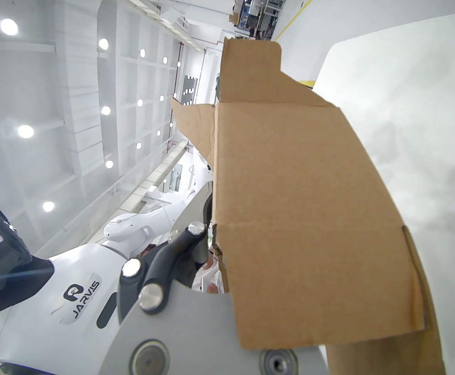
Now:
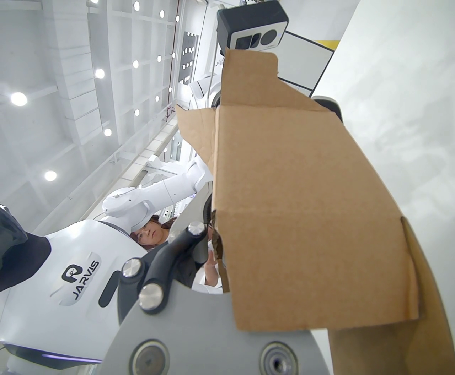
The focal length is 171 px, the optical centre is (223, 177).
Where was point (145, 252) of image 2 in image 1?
hidden
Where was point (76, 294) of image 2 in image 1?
[76, 313]
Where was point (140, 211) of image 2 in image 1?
[139, 236]
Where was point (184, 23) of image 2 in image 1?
[185, 68]
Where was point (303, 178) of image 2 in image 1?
moved
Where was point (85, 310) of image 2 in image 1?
[84, 329]
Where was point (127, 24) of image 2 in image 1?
[133, 68]
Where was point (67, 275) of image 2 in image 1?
[69, 293]
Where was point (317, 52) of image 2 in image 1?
hidden
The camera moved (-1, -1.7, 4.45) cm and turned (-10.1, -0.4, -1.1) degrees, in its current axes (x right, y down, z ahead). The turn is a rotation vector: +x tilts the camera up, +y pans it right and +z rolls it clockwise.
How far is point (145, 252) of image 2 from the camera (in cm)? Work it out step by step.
In image 1: hidden, so can't triangulate
Depth by eye: about 43.9 cm
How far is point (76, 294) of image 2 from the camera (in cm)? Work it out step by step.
In image 1: (76, 313)
Lens distortion: too large to triangulate
Depth by eye: about 27.8 cm
